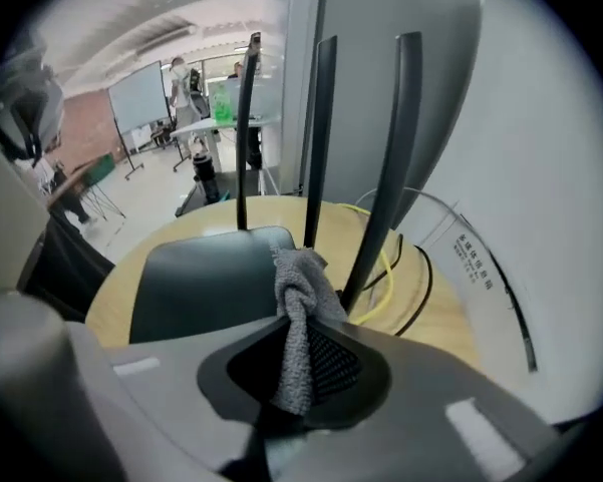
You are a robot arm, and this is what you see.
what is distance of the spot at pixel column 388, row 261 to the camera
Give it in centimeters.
~22.2cm.
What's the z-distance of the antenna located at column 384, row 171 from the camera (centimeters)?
~5.9cm.
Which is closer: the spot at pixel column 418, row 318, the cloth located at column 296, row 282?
The cloth located at column 296, row 282.
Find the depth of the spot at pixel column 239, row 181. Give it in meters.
~0.144m.
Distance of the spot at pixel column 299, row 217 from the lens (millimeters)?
~265mm.
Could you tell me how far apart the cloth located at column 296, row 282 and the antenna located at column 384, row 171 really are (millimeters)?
~93mm.
